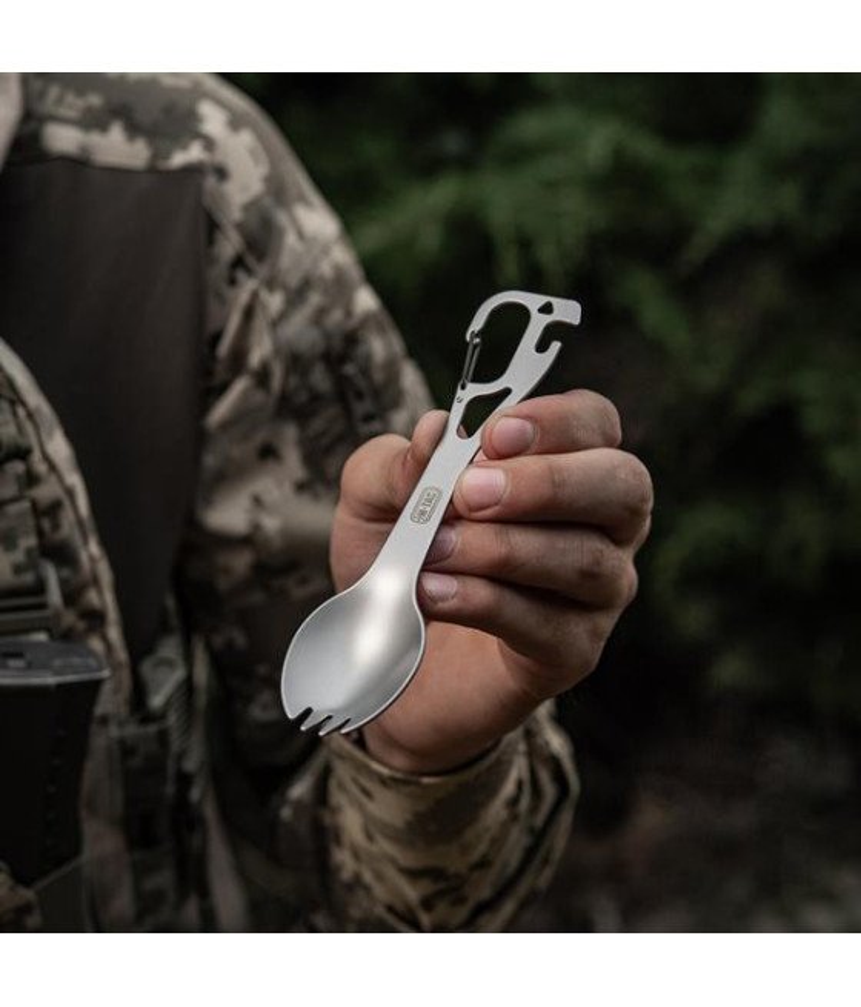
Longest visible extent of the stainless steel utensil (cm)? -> 16.3 centimeters
